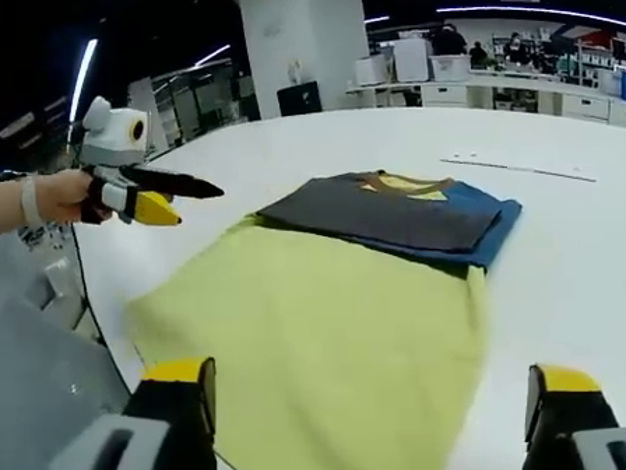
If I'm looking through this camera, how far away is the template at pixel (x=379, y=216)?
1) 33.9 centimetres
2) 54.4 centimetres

1

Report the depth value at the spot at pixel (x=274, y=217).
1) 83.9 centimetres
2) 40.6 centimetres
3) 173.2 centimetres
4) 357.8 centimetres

2

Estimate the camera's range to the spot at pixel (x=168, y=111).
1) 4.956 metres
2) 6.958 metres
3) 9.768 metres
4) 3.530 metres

1

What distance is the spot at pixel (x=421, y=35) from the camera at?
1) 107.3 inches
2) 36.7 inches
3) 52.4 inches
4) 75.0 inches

4

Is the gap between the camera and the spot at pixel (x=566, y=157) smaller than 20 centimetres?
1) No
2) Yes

1

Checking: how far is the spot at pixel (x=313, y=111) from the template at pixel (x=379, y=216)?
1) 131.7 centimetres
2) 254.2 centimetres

2

